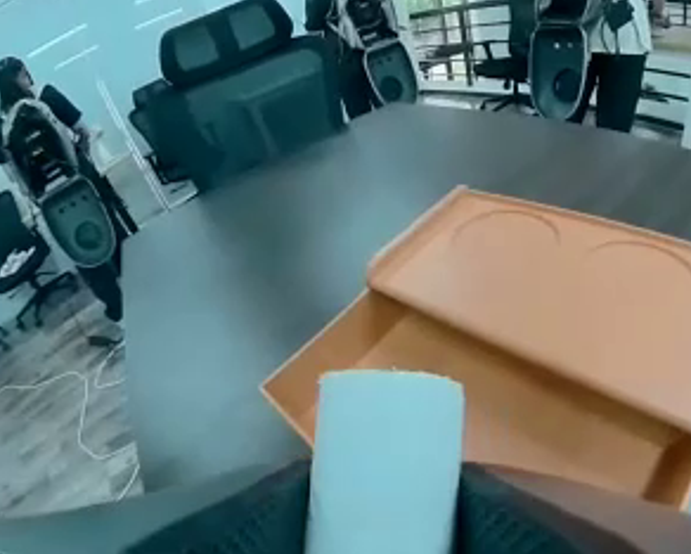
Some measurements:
Depth estimate for the white cylinder near (384, 493), please. Use cm. Round it. Reply in plain English.

From the viewpoint of this photo, the white cylinder near (384, 493) is 8 centimeters away.

Determine whether the box near (585, 299) is positioned at a distance of less than 10 centimeters from the camera. (yes/no)

no

Taking the drawer near (491, 396) as the reference, how far behind it is the surface at (225, 287) in depth (cm)? Round it. Reply in plain English.

Depth-wise, the surface at (225, 287) exceeds the drawer near (491, 396) by 24 centimeters.

How far away from the viewer does the surface at (79, 325) sit (cm)? Round it. Reply in plain English.

The estimated depth of the surface at (79, 325) from the camera is 228 centimeters.

Depth-wise, which is further back, the surface at (162, 207) or the surface at (225, 190)? Reply in plain English.

Comparing the surface at (162, 207) with the surface at (225, 190), the object at greater depth is the surface at (162, 207).

In this picture, how far from the camera is the surface at (514, 325) (cm)? Round it. Reply in plain English.

From where the picture was taken, the surface at (514, 325) is about 20 centimeters away.

